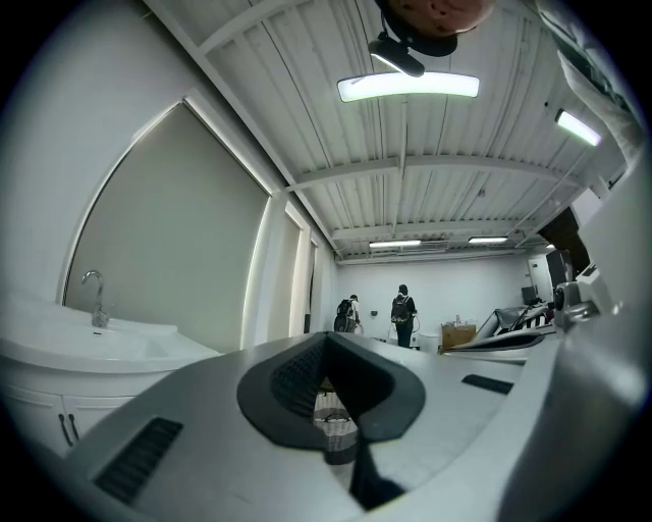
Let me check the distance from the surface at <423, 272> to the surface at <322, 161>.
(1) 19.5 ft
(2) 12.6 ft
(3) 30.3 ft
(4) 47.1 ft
(2) 12.6 ft
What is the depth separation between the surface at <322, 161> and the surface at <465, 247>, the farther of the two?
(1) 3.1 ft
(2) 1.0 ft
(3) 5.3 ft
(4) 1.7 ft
(3) 5.3 ft
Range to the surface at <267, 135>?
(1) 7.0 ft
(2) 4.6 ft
(2) 4.6 ft
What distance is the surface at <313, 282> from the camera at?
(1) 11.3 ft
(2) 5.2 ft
(1) 11.3 ft
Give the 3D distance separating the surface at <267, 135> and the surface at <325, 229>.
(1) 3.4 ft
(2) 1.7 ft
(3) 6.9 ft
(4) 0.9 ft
(3) 6.9 ft
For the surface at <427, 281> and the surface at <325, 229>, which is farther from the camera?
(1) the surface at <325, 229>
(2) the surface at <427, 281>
(2) the surface at <427, 281>
